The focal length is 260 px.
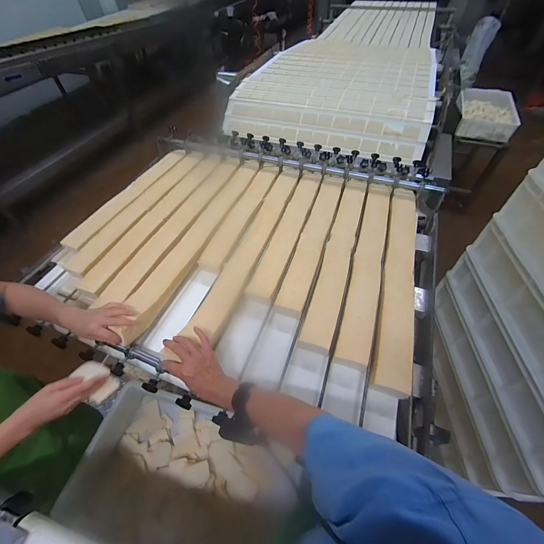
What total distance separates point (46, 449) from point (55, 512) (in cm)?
17.8

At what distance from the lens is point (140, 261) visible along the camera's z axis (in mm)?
827

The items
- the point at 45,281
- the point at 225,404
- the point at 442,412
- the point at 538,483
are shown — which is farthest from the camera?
the point at 442,412

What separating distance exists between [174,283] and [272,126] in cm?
115.6

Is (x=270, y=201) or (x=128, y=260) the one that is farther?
(x=270, y=201)

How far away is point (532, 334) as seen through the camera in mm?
645

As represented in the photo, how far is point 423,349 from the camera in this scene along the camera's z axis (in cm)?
68.2

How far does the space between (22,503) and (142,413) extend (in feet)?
1.37

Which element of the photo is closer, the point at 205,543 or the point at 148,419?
the point at 205,543

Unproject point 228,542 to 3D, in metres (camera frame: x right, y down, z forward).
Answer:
(-0.128, 0.788, 0.763)

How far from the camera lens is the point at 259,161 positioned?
3.510ft

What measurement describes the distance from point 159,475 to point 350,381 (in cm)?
71.3

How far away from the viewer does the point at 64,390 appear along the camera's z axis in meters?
0.53

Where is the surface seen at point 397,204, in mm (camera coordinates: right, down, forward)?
(444, -240, 927)

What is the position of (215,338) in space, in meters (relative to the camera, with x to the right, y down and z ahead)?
(-0.146, 0.172, 0.673)

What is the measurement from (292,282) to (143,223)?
1.894ft

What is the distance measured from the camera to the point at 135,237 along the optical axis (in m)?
0.88

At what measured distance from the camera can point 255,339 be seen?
2.267ft

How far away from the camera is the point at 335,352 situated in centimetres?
62.7

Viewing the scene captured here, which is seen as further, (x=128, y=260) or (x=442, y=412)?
(x=442, y=412)

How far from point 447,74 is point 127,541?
2.80m

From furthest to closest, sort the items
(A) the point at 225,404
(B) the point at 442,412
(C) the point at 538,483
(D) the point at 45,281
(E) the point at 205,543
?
(B) the point at 442,412, (D) the point at 45,281, (E) the point at 205,543, (C) the point at 538,483, (A) the point at 225,404

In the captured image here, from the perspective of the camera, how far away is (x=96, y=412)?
0.86m
